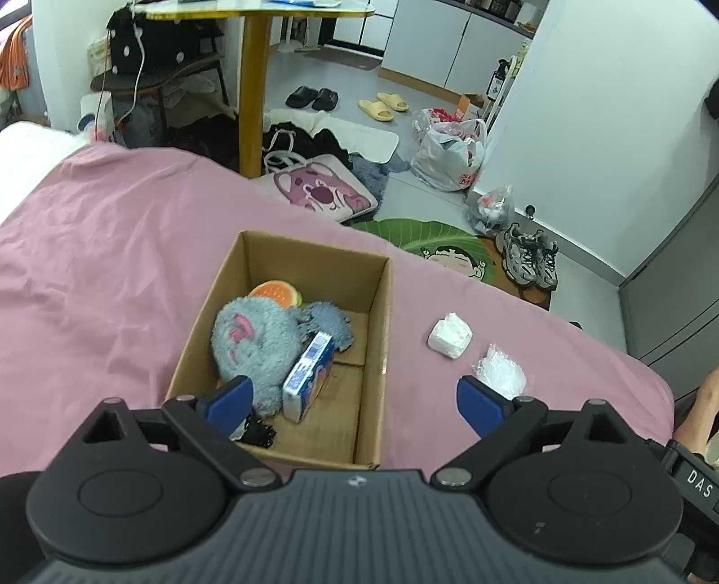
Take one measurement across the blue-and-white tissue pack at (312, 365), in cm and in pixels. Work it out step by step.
True size ≈ 8.6 cm
Opposite edges: (284, 417), (330, 335)
Apparent size = √((330 − 284)² + (417 − 335)²) = 94 px
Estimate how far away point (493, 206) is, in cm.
112.6
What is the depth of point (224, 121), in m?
1.052
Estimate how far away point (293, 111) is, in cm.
144.7
